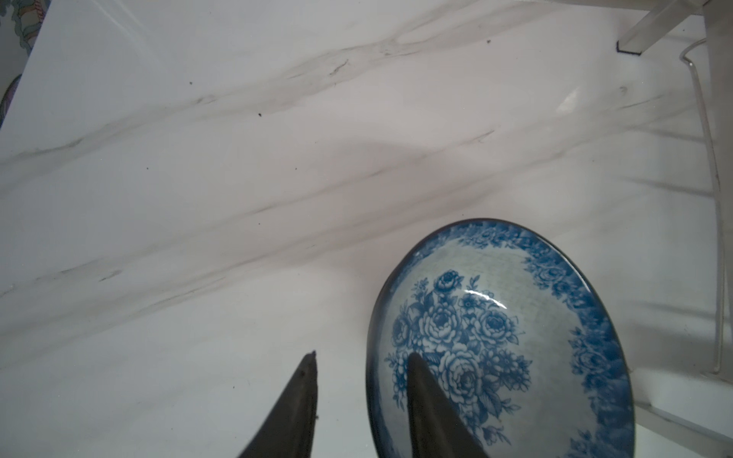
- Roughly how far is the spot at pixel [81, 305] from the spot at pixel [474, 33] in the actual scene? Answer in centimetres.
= 35.8
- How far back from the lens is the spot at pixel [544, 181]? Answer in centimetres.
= 19.4
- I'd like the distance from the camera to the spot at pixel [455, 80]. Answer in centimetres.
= 21.0
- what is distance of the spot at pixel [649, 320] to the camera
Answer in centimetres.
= 17.5
